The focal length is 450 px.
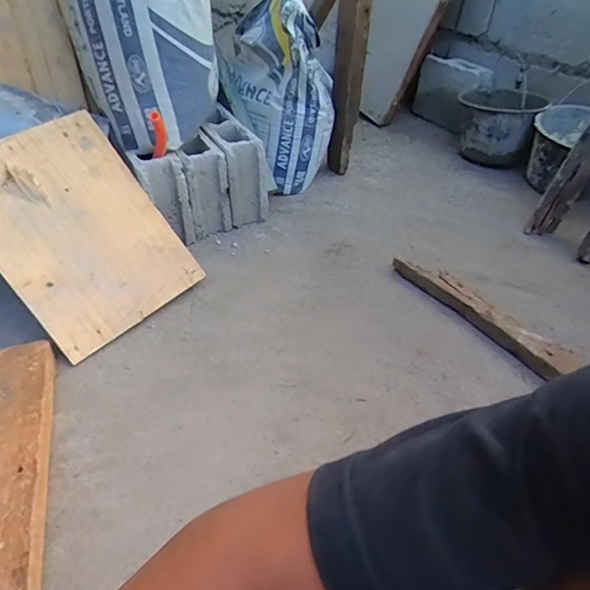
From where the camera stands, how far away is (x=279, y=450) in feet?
2.240

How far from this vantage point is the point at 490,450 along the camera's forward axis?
199 millimetres

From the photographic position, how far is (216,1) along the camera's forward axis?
138.0 cm

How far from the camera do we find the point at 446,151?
57.92 inches

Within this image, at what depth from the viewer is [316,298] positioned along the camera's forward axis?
0.939 metres

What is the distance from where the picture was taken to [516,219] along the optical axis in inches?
48.28

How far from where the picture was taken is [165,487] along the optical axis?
2.078 ft

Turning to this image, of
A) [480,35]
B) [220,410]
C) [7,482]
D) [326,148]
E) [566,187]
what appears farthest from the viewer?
[480,35]

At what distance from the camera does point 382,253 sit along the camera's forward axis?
107.7cm

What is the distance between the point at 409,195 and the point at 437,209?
8.9 centimetres

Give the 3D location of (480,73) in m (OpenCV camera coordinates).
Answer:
(0.642, -0.765, 1.549)

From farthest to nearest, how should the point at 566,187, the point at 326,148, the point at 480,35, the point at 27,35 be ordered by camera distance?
the point at 480,35 → the point at 326,148 → the point at 566,187 → the point at 27,35

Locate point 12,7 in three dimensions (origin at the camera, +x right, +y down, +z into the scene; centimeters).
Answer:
(-54.9, -55.9, 87.3)

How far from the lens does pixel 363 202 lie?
122.5 centimetres

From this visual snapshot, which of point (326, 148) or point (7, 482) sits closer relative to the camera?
point (7, 482)

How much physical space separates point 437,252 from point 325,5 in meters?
0.790

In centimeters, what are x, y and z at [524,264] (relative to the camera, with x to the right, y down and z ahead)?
(55.2, -7.4, 108.1)

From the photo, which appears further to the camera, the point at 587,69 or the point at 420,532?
the point at 587,69

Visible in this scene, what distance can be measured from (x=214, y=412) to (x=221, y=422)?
22 millimetres

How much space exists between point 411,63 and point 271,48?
655 mm

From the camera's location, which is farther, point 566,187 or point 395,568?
point 566,187

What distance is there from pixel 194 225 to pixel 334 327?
16.43 inches

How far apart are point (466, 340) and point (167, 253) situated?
620 mm
